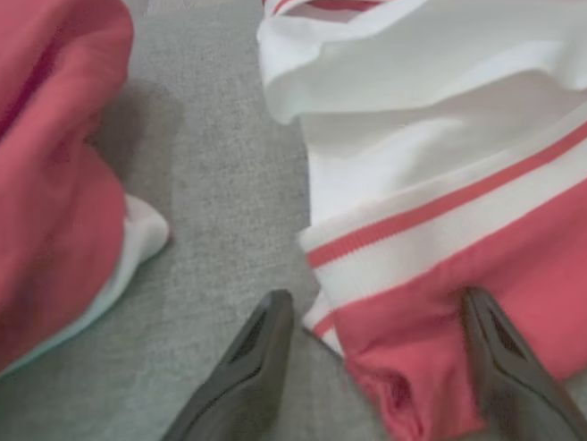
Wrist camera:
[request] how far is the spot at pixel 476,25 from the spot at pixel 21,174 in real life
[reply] 10.1cm.
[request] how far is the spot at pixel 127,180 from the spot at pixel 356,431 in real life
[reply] 9.9cm.
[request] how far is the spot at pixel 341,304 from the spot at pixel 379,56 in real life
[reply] 5.7cm.
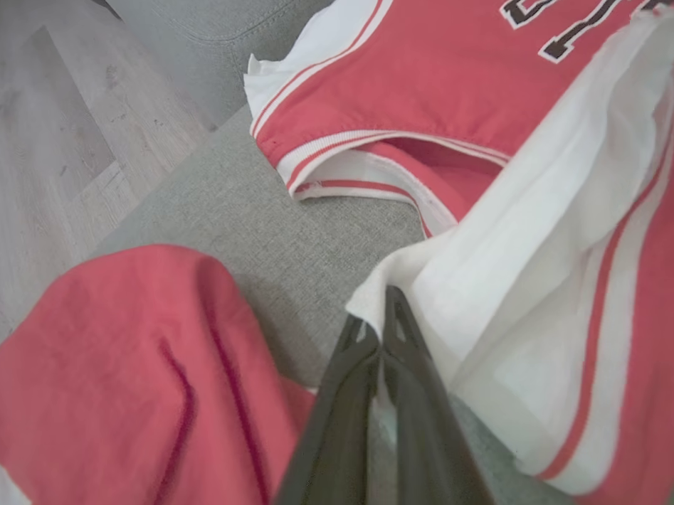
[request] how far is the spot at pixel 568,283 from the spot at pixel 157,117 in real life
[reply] 106.3cm.
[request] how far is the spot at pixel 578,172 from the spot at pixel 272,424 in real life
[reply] 11.9cm.
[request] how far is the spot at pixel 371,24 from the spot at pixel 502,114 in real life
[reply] 11.0cm.
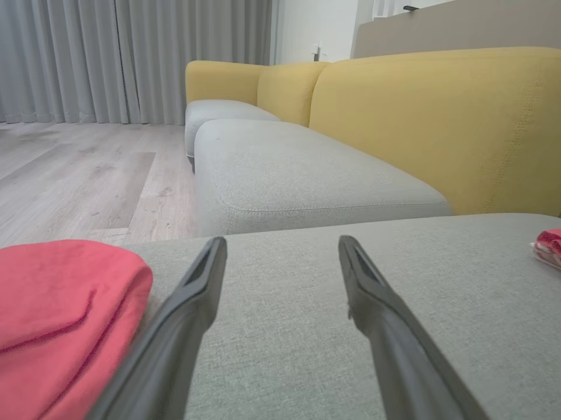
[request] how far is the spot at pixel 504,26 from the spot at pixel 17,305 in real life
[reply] 128.1cm.
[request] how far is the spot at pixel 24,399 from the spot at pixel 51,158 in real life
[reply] 214.2cm.
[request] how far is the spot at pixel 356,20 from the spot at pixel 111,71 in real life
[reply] 246.1cm.
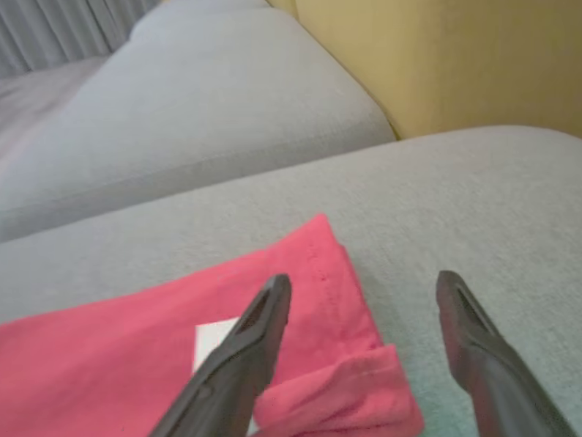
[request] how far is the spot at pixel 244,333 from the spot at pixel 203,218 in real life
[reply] 21.4cm.
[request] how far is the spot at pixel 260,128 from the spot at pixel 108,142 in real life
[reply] 19.8cm.
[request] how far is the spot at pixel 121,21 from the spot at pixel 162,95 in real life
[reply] 296.7cm.
